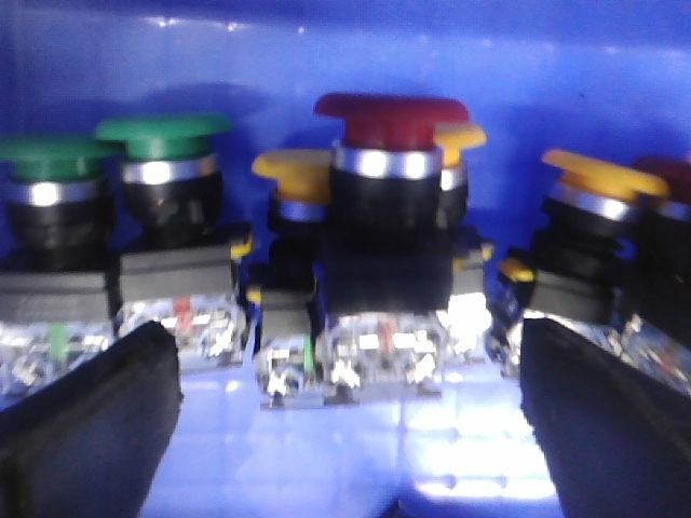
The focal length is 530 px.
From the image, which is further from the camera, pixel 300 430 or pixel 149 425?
pixel 300 430

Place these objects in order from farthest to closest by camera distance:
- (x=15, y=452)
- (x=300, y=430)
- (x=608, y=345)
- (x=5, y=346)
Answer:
(x=300, y=430) → (x=608, y=345) → (x=5, y=346) → (x=15, y=452)

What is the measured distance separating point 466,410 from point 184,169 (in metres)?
0.139

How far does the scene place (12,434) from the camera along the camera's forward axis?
0.070 m

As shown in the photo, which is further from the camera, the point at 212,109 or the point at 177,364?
the point at 212,109

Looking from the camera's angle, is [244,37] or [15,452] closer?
[15,452]

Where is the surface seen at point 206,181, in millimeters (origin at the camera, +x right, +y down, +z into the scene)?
(-40, -16, 153)

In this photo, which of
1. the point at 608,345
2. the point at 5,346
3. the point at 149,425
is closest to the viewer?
the point at 149,425

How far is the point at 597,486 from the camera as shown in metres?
0.088

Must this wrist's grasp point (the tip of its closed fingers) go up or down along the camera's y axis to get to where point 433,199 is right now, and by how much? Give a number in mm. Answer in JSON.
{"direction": "up", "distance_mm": 42}

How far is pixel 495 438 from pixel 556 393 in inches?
4.77

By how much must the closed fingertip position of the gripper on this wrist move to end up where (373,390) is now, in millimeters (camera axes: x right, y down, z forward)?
(7, 6, 21)

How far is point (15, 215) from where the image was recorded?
0.143 m

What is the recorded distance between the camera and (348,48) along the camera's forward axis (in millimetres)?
177

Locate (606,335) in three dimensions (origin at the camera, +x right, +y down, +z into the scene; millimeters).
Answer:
(85, 32, 175)

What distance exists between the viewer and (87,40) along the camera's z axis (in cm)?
16.7

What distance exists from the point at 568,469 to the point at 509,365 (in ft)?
0.267

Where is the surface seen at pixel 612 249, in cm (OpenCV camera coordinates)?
(8.4, 0.4, 17.0)

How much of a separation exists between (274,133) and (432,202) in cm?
7.3

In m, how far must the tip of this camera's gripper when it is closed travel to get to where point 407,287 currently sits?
0.029

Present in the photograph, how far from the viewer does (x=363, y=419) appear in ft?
0.668

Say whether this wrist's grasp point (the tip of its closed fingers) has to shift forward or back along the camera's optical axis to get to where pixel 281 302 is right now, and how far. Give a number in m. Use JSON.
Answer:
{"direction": "forward", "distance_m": 0.045}

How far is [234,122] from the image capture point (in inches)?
7.04

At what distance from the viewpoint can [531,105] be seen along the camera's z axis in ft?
0.615

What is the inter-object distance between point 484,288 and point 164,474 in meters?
0.140

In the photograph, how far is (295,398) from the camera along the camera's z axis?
17.1 cm

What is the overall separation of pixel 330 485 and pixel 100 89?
0.542ft
